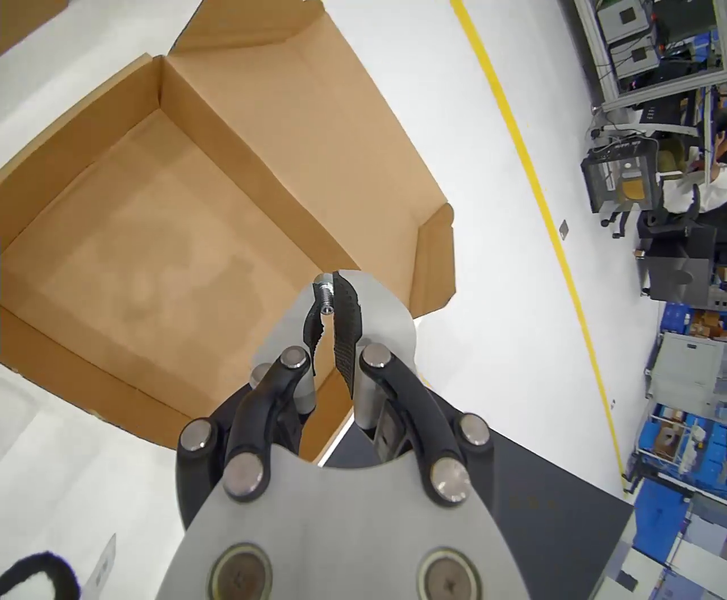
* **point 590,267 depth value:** 2364 mm
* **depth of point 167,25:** 223 mm
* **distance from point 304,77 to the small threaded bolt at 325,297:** 313 mm
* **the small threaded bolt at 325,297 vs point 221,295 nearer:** the small threaded bolt at 325,297
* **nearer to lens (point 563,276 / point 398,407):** point 398,407
